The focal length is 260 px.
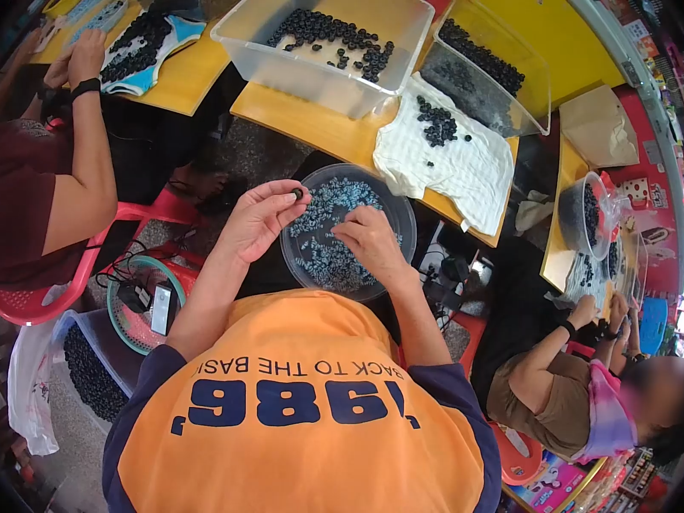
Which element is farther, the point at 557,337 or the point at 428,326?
the point at 557,337

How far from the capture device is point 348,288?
47.1 cm

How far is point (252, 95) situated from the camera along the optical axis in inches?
15.45

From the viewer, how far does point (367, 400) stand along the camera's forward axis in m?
0.227

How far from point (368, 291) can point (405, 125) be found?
12.75 inches

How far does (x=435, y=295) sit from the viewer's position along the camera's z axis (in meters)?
0.809

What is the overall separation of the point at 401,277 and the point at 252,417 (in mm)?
282

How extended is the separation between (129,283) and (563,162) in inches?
47.80

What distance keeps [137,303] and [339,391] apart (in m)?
0.573

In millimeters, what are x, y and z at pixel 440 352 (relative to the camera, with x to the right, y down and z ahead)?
(163, 161, 400)

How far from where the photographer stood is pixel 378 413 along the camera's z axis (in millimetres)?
211

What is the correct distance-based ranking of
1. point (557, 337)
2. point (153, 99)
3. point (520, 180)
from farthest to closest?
point (520, 180) > point (557, 337) > point (153, 99)

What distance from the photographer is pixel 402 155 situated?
448mm

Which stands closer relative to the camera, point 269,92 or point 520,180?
point 269,92

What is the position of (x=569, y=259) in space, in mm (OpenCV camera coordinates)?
(631, 12, 530)

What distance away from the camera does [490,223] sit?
0.496 meters

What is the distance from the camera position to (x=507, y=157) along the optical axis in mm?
483

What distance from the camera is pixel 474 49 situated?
468 millimetres

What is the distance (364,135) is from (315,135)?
87 millimetres

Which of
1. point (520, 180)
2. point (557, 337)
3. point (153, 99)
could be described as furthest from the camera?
point (520, 180)

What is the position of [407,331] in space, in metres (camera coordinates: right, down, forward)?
(0.105, 0.120, 0.403)

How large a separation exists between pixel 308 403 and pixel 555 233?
2.224ft
